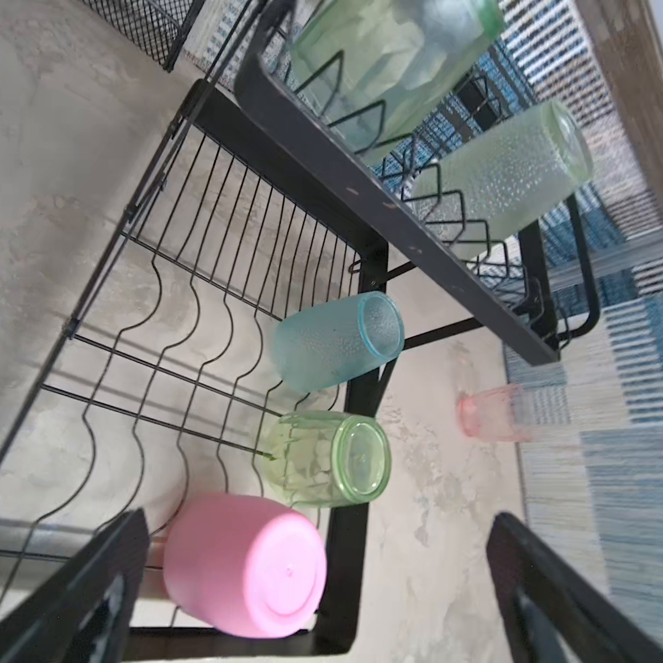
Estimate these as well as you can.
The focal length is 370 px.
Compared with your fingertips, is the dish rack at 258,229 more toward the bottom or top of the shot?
The dish rack at 258,229 is nearer the top of the shot than the fingertips.

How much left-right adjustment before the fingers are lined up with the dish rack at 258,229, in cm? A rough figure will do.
My estimate is 6 centimeters left.

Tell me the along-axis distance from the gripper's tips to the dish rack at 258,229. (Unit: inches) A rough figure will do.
Approx. 14 inches.

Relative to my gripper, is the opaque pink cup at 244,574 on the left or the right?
The answer is left.

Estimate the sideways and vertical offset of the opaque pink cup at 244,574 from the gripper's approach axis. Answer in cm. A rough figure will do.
You'd move 4 centimeters left and 12 centimeters down.

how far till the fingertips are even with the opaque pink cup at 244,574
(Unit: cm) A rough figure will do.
6 centimeters more.

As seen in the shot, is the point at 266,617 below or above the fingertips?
In the shot, the point at 266,617 is below the fingertips.

